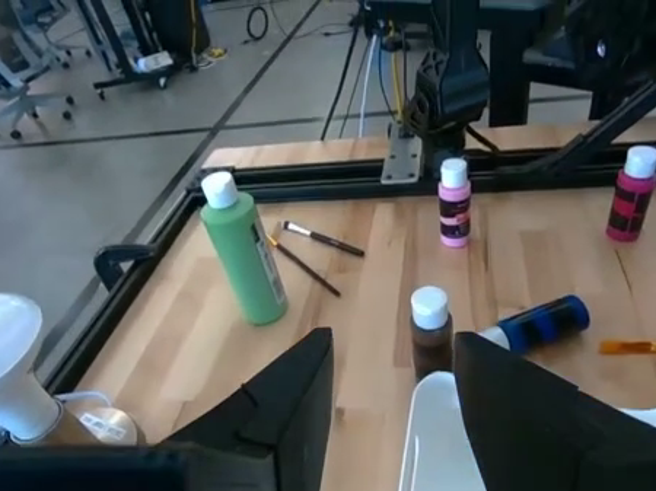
The breadth of the teal bottle seen at (232,220) is about 4.6cm.
In the comparison between the dark bottle seen at (432,322) and the teal bottle seen at (232,220), the closer to the camera is the dark bottle.
